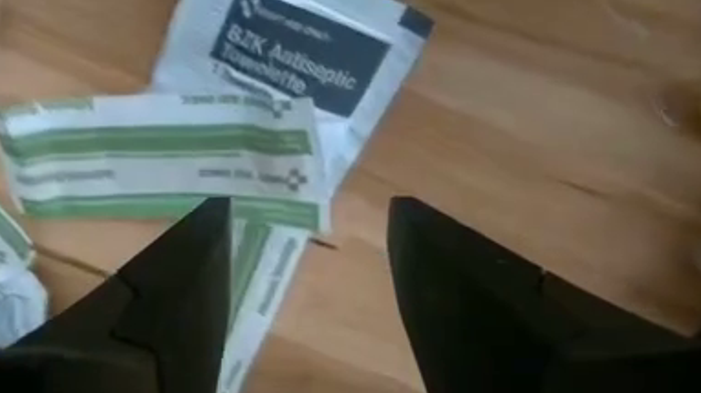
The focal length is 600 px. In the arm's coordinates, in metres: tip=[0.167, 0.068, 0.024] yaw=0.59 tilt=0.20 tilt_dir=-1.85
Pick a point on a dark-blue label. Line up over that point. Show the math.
Dark-blue label: pixel (293, 50)
Spot straight below the gripper: (331, 132)
Error right in the image ≈ -0.009 m
Error up in the image ≈ 0.019 m
Image right, in the arm's axes = (cos(yaw), sin(yaw)) = (cos(0.59), sin(0.59)) = (0.831, 0.556)
Image up, in the arm's axes = (-sin(yaw), cos(yaw)) = (-0.556, 0.831)
Move = error right × image right + error up × image up = -0.009 × (0.831, 0.556) + 0.019 × (-0.556, 0.831) = (-0.018, 0.011) m
Goal = tip + move = (0.167, 0.068) + (-0.018, 0.011) = (0.149, 0.079) m
Length of the move = √((-0.018)² + 0.011²) = 0.021 m
Lined up already (within 0.02 m)? 0.021 ≥ 0.02, so no
